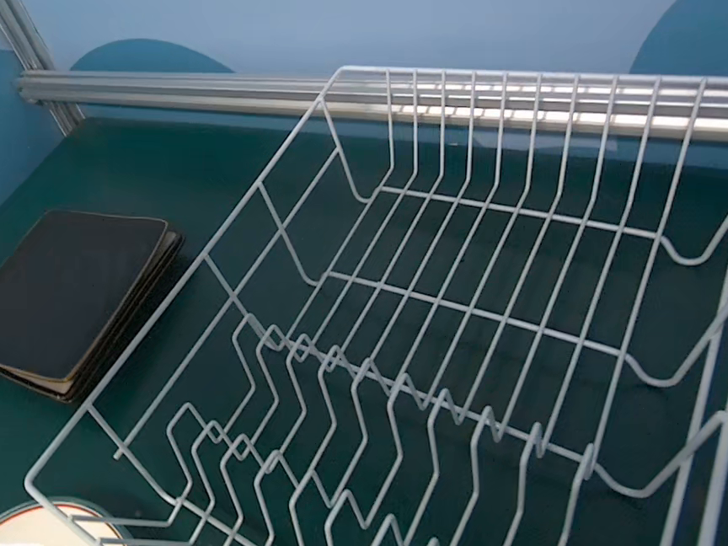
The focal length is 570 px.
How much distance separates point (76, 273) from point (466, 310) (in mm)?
397

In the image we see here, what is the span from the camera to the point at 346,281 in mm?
533

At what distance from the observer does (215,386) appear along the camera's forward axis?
1.601 ft

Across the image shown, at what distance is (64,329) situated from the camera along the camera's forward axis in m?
0.513

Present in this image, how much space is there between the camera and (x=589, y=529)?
0.391 metres

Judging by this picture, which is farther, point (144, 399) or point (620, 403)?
point (144, 399)

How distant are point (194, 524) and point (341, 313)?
0.679 ft

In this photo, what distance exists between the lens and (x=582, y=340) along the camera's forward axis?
464 millimetres

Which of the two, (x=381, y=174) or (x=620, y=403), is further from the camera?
(x=381, y=174)

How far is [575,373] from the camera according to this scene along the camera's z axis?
45.2 cm

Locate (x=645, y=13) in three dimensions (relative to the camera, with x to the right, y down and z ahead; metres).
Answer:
(0.210, -0.190, 0.519)

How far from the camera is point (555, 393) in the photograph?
44.4 cm

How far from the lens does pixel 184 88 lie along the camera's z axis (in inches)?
26.73

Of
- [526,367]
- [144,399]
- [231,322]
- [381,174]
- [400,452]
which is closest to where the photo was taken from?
[400,452]

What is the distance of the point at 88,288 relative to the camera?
546mm

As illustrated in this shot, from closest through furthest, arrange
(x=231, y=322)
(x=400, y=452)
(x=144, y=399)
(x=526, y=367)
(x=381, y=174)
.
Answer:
(x=400, y=452)
(x=526, y=367)
(x=144, y=399)
(x=231, y=322)
(x=381, y=174)

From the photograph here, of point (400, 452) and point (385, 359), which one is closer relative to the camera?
point (400, 452)

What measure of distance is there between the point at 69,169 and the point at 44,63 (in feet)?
0.648

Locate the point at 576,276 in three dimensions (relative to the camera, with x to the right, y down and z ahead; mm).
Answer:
(159, 4, 506)

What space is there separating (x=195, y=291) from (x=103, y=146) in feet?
1.210

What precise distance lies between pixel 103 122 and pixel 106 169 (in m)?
0.133

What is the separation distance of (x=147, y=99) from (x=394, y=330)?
0.466 m

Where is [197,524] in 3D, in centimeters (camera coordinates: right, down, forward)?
(-12.6, 17.9, 40.9)
